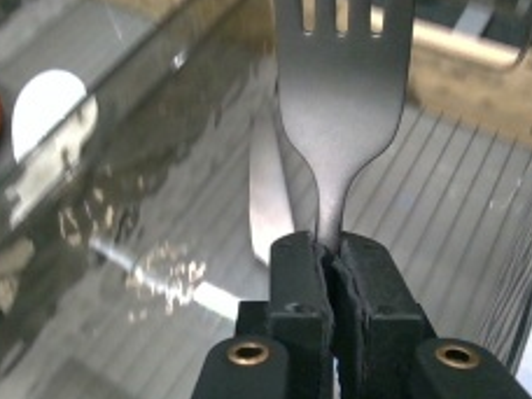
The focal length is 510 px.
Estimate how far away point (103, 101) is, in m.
0.202
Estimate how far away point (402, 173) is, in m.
0.258
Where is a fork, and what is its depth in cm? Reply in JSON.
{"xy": [344, 66], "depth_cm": 8.2}
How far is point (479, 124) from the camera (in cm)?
27.0
